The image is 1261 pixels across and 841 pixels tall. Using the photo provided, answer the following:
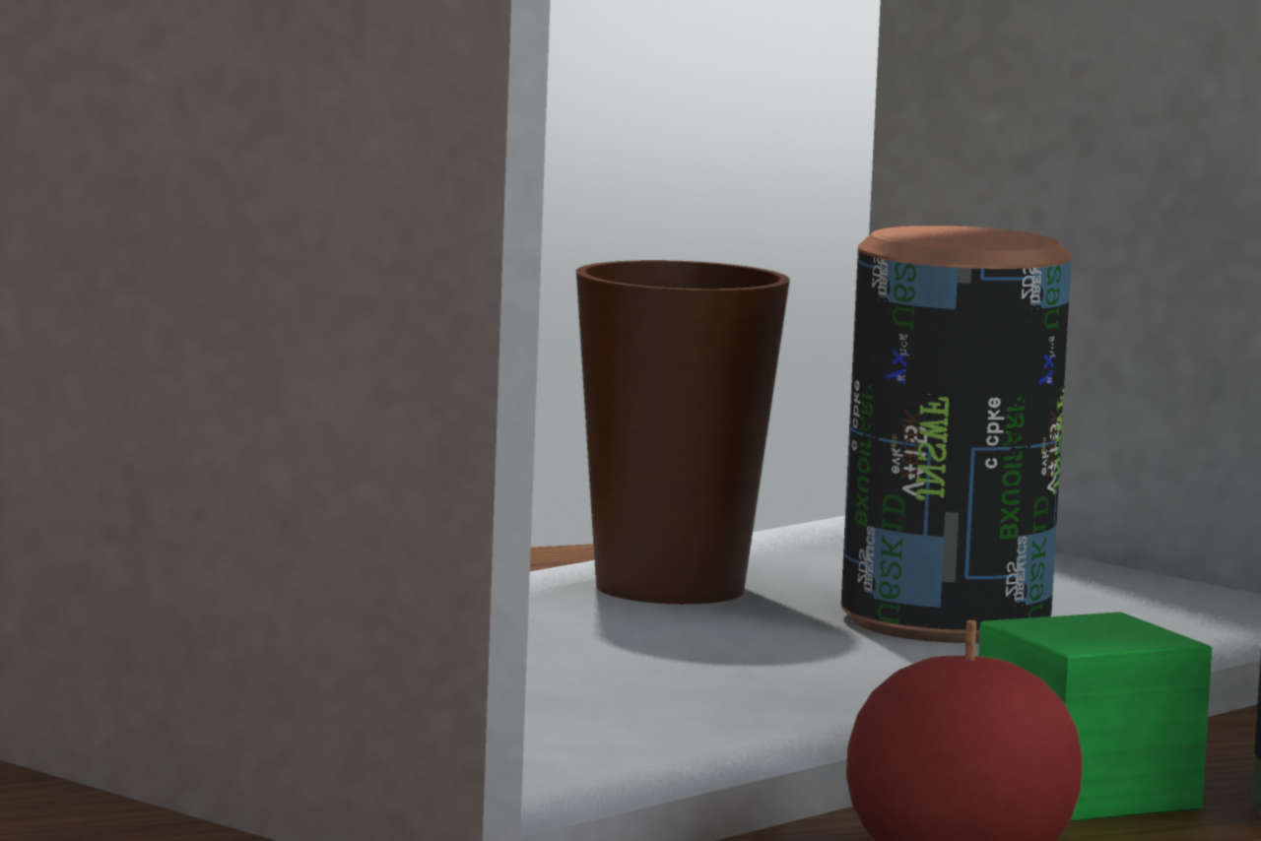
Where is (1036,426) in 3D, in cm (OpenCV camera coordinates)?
(12.5, 0.2, 139.4)

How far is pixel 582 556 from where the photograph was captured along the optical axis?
1.58 m

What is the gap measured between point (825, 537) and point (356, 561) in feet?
1.39

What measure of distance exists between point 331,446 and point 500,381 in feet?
0.21

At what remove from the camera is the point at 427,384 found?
113.7 cm

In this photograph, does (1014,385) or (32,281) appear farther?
(1014,385)

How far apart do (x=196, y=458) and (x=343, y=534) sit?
5.7 cm

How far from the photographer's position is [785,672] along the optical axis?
4.431ft

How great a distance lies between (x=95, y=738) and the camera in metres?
1.24

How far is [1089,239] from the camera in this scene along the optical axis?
1.52 m

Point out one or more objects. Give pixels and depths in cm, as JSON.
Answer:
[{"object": "cup", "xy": [677, 420], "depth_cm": 142.4}]

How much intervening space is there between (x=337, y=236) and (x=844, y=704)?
0.804ft

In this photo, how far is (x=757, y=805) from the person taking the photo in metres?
1.22

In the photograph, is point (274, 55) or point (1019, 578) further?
point (1019, 578)

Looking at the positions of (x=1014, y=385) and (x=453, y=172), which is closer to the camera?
(x=453, y=172)

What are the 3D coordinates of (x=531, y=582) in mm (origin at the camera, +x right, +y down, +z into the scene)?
(-32, 52, 1465)

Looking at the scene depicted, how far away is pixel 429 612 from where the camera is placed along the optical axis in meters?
1.15

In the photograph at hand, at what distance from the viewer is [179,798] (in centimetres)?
121.6
